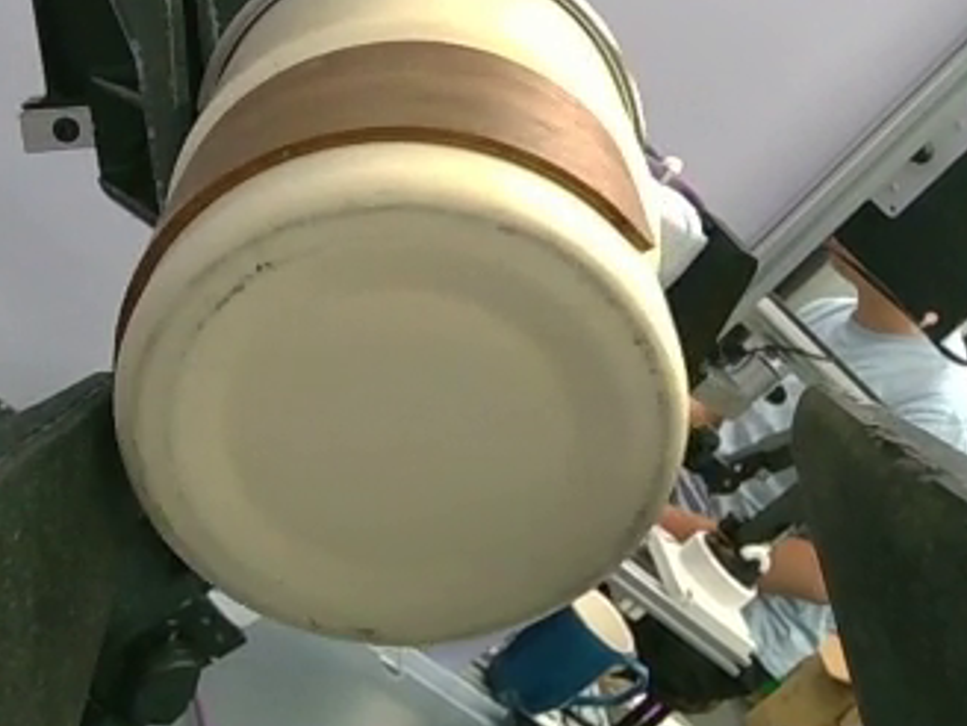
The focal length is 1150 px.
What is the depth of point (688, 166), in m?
0.851
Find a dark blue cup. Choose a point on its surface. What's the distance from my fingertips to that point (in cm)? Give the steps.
Where the fingertips would meet: at (470, 411), depth ≈ 14.9 cm
Dark blue cup: at (576, 647), depth ≈ 96.6 cm
Ahead = object depth - fingertip depth = 96.6 - 14.9 = 81.7 cm
Right of the fingertips ≈ 7.9 cm
Down from the fingertips ≈ 30.5 cm
Total distance = √(ahead² + right² + down²) = √(81.7² + 7.9² + 30.5²) = 87.6 cm
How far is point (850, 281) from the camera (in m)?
1.023
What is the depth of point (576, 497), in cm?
12.5
